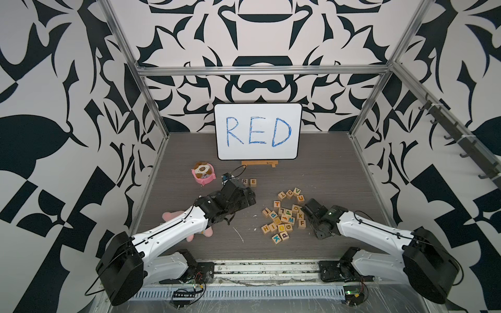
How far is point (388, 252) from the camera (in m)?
0.49
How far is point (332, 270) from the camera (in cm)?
75.6
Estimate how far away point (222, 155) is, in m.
1.02
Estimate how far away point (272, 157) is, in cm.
102.3
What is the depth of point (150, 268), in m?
0.49
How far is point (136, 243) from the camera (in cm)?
43.1
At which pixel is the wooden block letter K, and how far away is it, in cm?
(276, 238), 81.1 cm
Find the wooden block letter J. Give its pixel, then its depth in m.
(267, 211), 0.886 m
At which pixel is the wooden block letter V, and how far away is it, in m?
(296, 192), 0.948 m
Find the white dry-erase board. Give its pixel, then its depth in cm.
(243, 131), 97.1 cm
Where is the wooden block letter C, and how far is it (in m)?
(290, 193), 0.938 m
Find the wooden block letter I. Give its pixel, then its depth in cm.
(273, 227), 84.2 cm
